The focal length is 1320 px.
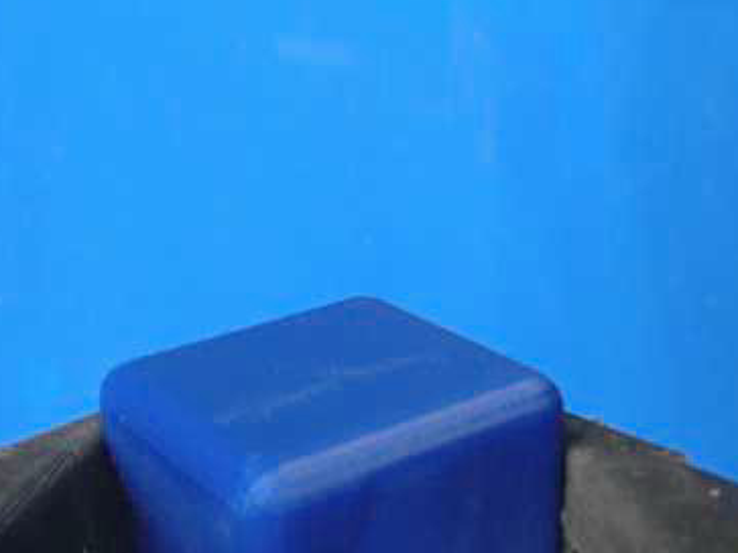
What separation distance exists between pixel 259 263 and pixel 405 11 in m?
0.113

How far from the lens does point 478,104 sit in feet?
1.547

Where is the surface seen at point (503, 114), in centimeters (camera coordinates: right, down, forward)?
(4.7, -5.7, 47.2)

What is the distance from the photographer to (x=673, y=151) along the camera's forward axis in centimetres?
48.4

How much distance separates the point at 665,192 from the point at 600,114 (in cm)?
3.6

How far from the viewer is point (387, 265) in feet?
1.445

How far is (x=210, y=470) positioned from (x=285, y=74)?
34.5 cm

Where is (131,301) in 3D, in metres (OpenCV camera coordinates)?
(-0.074, 0.008, 0.410)

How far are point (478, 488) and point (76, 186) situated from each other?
312mm

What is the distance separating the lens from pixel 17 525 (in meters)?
0.106

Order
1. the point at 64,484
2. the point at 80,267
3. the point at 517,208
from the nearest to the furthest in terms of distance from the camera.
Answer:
1. the point at 64,484
2. the point at 80,267
3. the point at 517,208

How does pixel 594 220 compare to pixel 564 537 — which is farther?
pixel 594 220

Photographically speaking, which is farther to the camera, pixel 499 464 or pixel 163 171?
pixel 163 171

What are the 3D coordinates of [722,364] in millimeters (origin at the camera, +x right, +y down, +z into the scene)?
(122, 31, 457)

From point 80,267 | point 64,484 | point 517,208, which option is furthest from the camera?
point 517,208

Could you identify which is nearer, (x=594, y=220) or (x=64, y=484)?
(x=64, y=484)

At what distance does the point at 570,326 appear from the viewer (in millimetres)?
449

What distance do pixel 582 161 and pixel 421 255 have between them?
7.2cm

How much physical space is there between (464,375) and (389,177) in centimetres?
32.0

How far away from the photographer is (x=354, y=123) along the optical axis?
0.457 metres

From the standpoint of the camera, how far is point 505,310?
445 millimetres

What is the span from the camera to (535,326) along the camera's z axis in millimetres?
446

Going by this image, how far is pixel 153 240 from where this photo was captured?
0.421 metres
